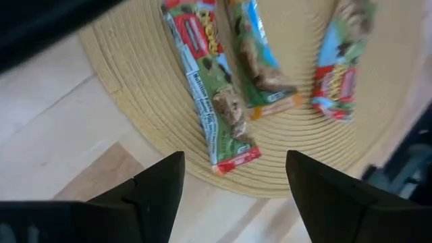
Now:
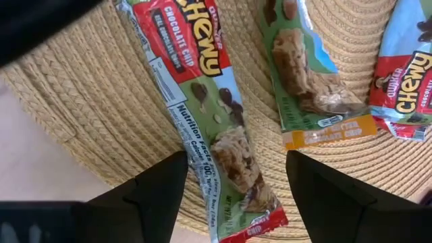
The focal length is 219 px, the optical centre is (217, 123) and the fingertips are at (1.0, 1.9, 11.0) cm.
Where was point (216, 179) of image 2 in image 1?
[215, 123]
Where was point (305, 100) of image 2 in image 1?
[258, 82]
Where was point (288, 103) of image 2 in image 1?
[249, 85]
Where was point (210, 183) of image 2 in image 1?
[211, 127]
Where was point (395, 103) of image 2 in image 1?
[327, 94]
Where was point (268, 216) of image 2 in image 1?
[248, 151]
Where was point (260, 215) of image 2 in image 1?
[243, 145]
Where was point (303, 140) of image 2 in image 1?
[261, 113]
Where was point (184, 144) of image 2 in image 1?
[195, 102]
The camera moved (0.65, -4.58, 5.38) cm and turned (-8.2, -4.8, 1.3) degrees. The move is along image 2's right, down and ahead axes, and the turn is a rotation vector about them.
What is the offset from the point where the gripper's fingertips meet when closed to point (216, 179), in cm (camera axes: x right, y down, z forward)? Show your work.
In image 1: (215, 123)
Lens distortion: small
Corrected for the turn = (215, 123) rotated by (8.2, 4.8, -1.3) degrees = (233, 91)
Parallax in y = 91 − 179 = -88 px
Pixels from centre = 91 − 123 = -32 px
Depth = (focal length × move down − pixels from centre × move ahead) ÷ parallax = (219 × (-4.58) − (-32) × 5.38) ÷ (-88) = (-1003.02 − (-172.16)) ÷ (-88) = -830.86 ÷ (-88) = 9.4 cm
Right of the camera = (x − centre x) × depth ÷ focal length = (216 − 217) × 9.4 ÷ 219 = 0.0 cm
Down from the camera = (y − centre y) × depth ÷ focal length = (179 − 123) × 9.4 ÷ 219 = 2.4 cm
Offset = (right, down, depth) − fingertips = (0.0, 2.4, 9.4) − (1.0, 1.9, 11.0) = (-1.0, 0.5, -1.6) cm
Would the fingertips close on that exact spot? yes
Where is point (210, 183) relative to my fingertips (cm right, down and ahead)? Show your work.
In image 1: (211, 127)
Lens distortion: small
Corrected for the turn = (211, 127) rotated by (8.2, 4.8, -1.3) degrees = (229, 95)
Parallax in y = 95 − 183 = -88 px
Pixels from centre = 95 − 123 = -28 px
Depth = (focal length × move down − pixels from centre × move ahead) ÷ parallax = (219 × (-4.58) − (-28) × 5.38) ÷ (-88) = (-1003.02 − (-150.64)) ÷ (-88) = -852.38 ÷ (-88) = 9.7 cm
Right of the camera = (x − centre x) × depth ÷ focal length = (210 − 217) × 9.7 ÷ 219 = -0.3 cm
Down from the camera = (y − centre y) × depth ÷ focal length = (183 − 123) × 9.7 ÷ 219 = 2.7 cm
Offset = (right, down, depth) − fingertips = (-0.3, 2.7, 9.7) − (1.0, 1.9, 11.0) = (-1.3, 0.8, -1.3) cm
Would the fingertips close on that exact spot? yes
